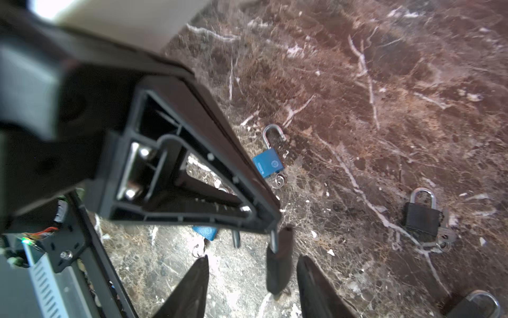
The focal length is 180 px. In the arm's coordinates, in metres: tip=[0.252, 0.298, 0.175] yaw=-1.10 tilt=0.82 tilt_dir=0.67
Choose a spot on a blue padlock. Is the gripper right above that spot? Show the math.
Blue padlock: pixel (267, 161)
Spot straight below the gripper: (274, 244)
Gap right in the picture: about -0.004 m
Gap up in the picture: about 0.106 m
Picture right, in the arm's axes = (cos(yaw), sin(yaw)) = (cos(-1.10), sin(-1.10)) = (0.454, -0.891)
Picture up, in the arm's axes = (-sin(yaw), cos(yaw)) = (0.891, 0.454)
Move = gap right * picture right + gap up * picture up = -0.004 * (0.454, -0.891) + 0.106 * (0.891, 0.454) = (0.093, 0.052) m
Target = tip + move = (0.252, 0.298) + (0.093, 0.052) = (0.345, 0.350) m
Distance to move = sqrt(0.093^2 + 0.052^2) = 0.107 m
Lined up (within 0.02 m)? 0.107 >= 0.02, so no
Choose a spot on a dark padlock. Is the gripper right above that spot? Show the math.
Dark padlock: pixel (422, 216)
Spot straight below the gripper: (274, 244)
Gap right in the picture: about 0.177 m
Gap up in the picture: about 0.030 m
Picture right, in the arm's axes = (cos(yaw), sin(yaw)) = (cos(-1.10), sin(-1.10)) = (0.454, -0.891)
Picture up, in the arm's axes = (-sin(yaw), cos(yaw)) = (0.891, 0.454)
Move = gap right * picture right + gap up * picture up = 0.177 * (0.454, -0.891) + 0.030 * (0.891, 0.454) = (0.107, -0.144) m
Target = tip + move = (0.252, 0.298) + (0.107, -0.144) = (0.359, 0.154) m
Distance to move = sqrt(0.107^2 + (-0.144)^2) = 0.179 m
Lined up (within 0.02 m)? 0.179 >= 0.02, so no
